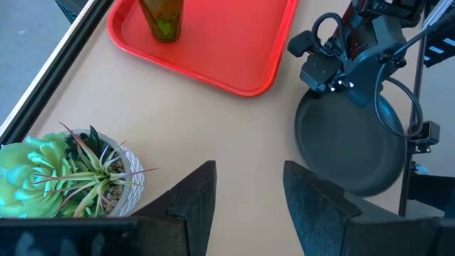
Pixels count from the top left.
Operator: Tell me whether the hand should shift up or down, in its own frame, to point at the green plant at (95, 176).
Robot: down
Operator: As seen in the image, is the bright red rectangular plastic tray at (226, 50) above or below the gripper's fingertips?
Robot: above
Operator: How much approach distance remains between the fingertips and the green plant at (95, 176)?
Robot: 12.1cm
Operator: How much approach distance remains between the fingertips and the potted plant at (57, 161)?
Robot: 12.9cm
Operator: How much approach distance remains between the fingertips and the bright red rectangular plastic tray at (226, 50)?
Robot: 43.3cm
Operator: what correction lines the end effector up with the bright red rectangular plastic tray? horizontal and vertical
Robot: left 1.8cm; up 5.0cm
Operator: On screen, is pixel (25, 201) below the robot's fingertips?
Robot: yes
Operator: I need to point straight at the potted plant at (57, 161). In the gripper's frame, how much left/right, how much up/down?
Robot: left 20.1cm; down 6.2cm
